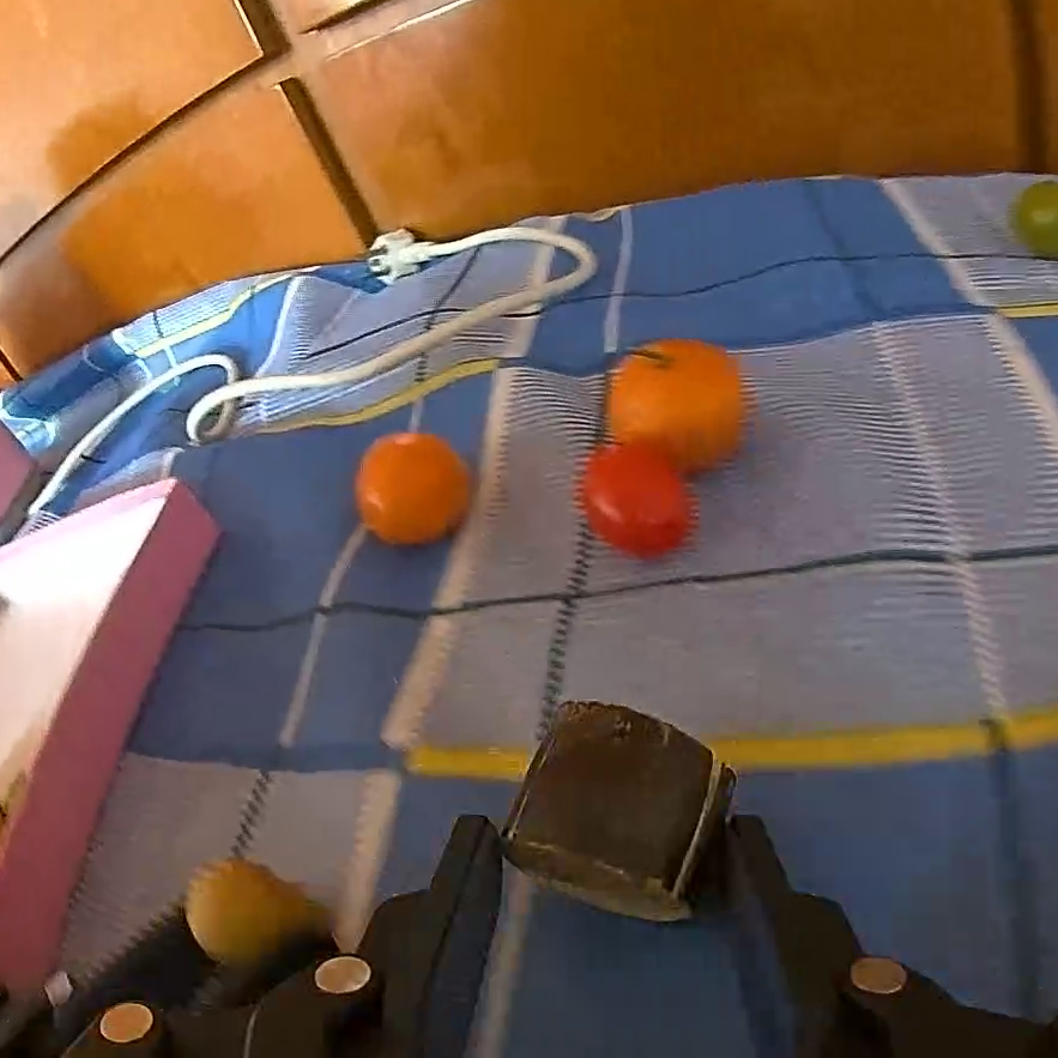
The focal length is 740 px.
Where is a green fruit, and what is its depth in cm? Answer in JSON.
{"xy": [1052, 219], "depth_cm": 21.1}
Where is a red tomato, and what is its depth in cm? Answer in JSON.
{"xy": [639, 507], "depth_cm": 17.6}
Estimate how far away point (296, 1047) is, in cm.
6.3
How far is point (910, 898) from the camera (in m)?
0.115
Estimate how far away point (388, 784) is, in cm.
16.3
